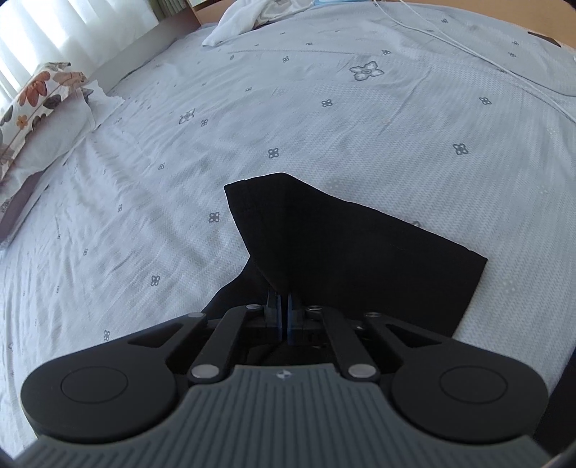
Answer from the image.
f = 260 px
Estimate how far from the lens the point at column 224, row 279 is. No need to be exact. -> about 8in
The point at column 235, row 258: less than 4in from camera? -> nope
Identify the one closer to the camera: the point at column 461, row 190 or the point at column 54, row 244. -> the point at column 461, row 190
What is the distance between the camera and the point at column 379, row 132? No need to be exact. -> about 8in
